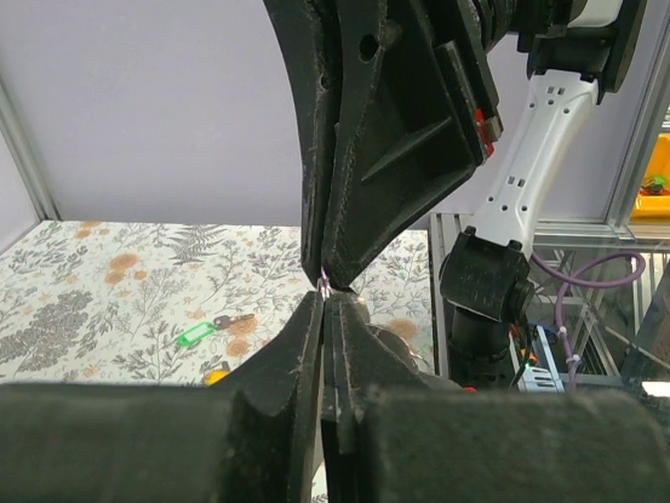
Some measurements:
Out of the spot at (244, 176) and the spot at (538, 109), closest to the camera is the spot at (538, 109).
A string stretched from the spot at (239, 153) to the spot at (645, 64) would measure 62 centimeters.
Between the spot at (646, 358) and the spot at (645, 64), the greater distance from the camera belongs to the spot at (645, 64).
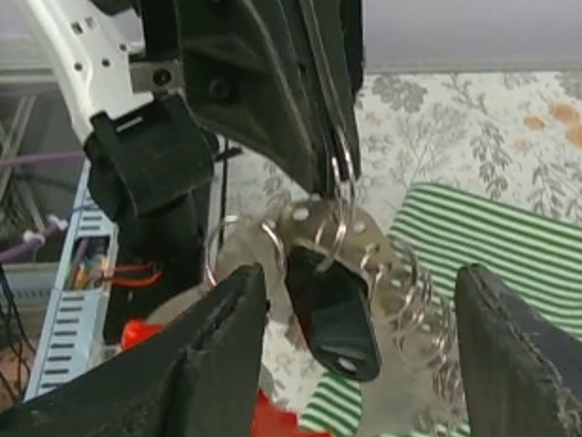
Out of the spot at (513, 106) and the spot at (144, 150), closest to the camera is the spot at (144, 150).
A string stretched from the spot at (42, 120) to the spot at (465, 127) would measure 45 centimeters.
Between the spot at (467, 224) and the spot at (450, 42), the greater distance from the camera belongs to the spot at (450, 42).
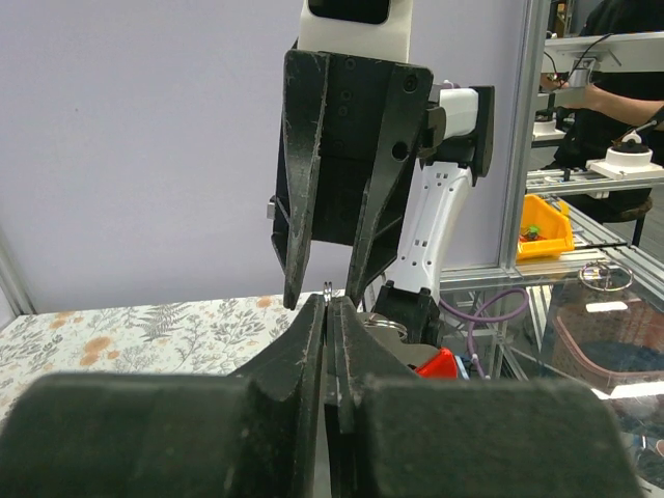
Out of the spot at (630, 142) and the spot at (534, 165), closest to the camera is the spot at (630, 142).
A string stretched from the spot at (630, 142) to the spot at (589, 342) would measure 90 centimeters.
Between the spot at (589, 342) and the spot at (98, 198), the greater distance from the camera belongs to the spot at (98, 198).
